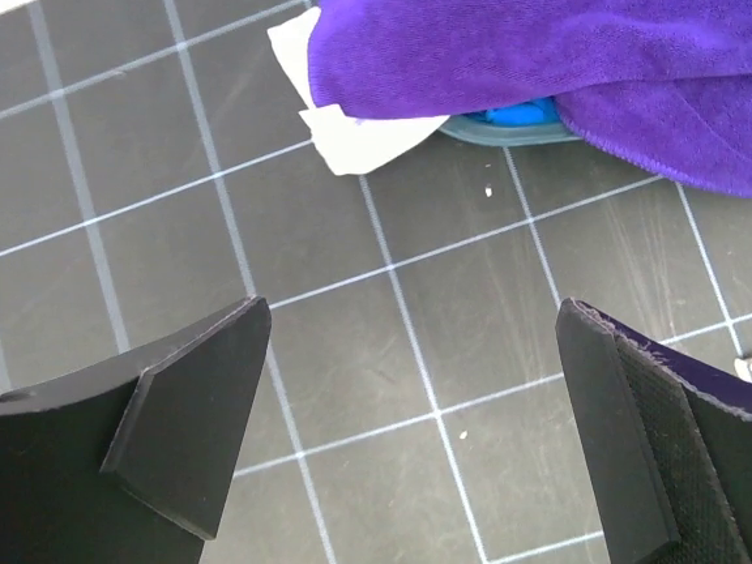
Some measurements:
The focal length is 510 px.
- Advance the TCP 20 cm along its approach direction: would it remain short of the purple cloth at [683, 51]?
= nope
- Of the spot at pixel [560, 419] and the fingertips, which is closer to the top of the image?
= the fingertips
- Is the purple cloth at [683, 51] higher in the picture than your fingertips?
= yep
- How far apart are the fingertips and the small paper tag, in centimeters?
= 17
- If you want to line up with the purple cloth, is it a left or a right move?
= right
